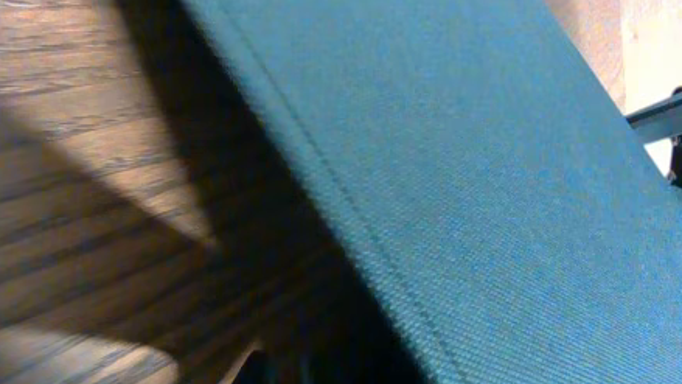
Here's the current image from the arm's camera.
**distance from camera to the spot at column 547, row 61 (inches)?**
Close to 6.8 inches.

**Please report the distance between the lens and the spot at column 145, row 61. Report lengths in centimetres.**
8.7 centimetres, roughly.

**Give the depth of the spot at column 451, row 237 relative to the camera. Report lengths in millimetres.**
I'd estimate 76 millimetres.

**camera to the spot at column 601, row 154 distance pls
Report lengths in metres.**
Roughly 0.164 metres.

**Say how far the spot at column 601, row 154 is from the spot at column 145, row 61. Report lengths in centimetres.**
Looks like 13.9 centimetres.

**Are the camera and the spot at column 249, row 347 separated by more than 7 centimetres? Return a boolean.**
True

